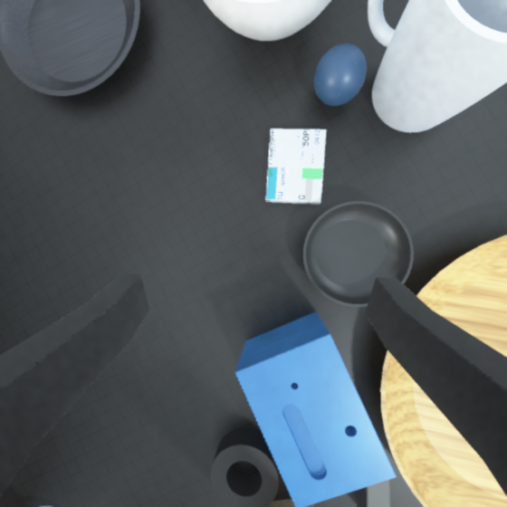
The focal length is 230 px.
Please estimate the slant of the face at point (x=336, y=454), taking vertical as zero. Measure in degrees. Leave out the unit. 90
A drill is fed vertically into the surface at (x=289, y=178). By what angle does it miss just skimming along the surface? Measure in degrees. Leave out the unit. 90
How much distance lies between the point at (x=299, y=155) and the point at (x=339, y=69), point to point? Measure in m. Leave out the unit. 0.06
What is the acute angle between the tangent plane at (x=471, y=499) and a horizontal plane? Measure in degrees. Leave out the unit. 25
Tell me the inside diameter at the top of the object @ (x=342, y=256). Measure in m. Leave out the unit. 0.08
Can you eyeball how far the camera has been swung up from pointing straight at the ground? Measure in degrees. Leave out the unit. 6
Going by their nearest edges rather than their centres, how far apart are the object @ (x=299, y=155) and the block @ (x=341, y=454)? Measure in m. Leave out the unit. 0.10
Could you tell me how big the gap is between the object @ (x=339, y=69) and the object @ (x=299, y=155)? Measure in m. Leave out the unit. 0.02
